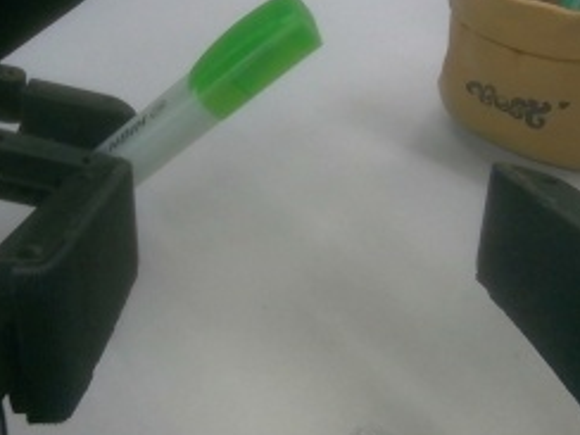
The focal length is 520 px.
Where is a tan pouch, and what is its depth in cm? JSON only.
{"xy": [557, 77], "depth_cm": 17.1}
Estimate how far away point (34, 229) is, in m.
0.073
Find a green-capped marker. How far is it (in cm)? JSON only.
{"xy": [269, 41], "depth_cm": 14.9}
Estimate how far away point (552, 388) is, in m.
0.159
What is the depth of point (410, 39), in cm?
28.6
